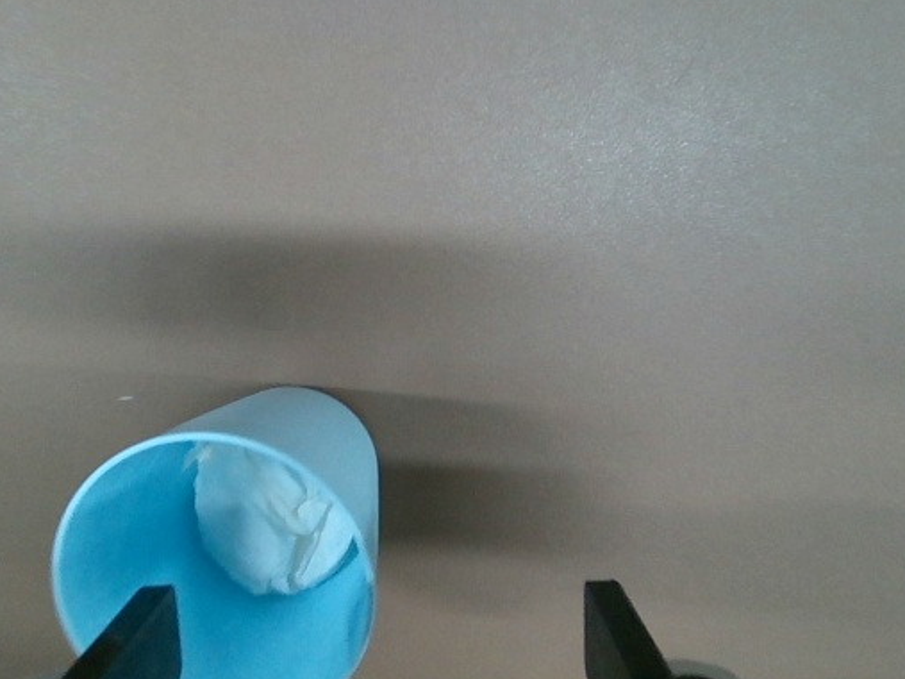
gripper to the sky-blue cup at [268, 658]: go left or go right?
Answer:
left
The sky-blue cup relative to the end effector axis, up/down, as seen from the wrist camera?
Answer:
down 3.0 cm
